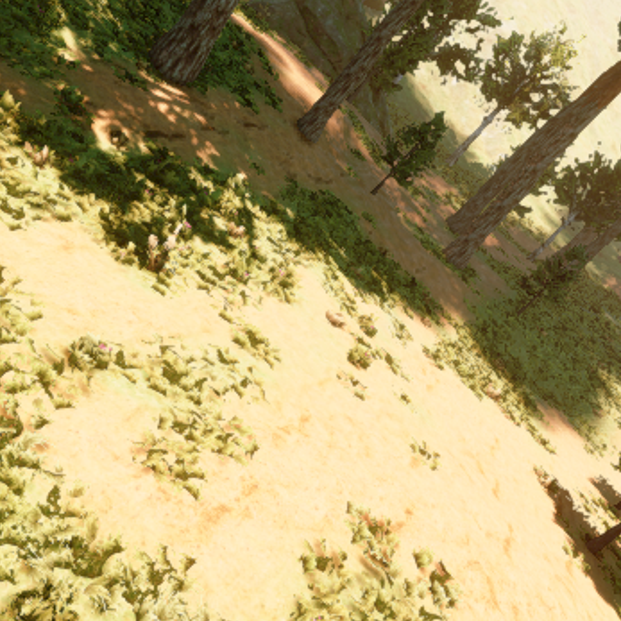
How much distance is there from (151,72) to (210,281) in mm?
6758

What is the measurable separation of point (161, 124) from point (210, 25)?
320cm

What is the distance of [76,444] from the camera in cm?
608

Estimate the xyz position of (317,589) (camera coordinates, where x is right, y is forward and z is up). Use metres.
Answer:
(0.09, 6.56, -3.15)

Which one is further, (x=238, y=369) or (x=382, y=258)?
(x=382, y=258)

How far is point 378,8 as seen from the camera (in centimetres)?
4071

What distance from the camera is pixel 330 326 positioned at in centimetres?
1217

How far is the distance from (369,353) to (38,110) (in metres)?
8.00

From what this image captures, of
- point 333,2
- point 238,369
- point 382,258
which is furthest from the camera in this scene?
point 333,2

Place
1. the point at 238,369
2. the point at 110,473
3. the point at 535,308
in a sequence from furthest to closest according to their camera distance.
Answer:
the point at 535,308 → the point at 238,369 → the point at 110,473

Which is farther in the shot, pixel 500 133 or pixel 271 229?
pixel 500 133

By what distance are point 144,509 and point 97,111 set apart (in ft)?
28.8

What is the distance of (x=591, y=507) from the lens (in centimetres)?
1564

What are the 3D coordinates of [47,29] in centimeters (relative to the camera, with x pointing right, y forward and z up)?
(-555, 1206, 595)

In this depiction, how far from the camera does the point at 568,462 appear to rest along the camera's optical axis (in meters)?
17.2

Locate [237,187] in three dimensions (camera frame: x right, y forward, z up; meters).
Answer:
(-1.73, 13.57, 2.95)

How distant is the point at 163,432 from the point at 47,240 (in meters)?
3.65

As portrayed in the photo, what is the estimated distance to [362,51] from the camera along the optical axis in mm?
17686

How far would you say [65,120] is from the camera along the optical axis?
10.8 m

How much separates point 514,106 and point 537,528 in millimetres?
27770

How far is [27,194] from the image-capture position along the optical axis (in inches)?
355

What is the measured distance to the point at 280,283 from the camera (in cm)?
1201

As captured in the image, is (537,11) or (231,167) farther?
(537,11)
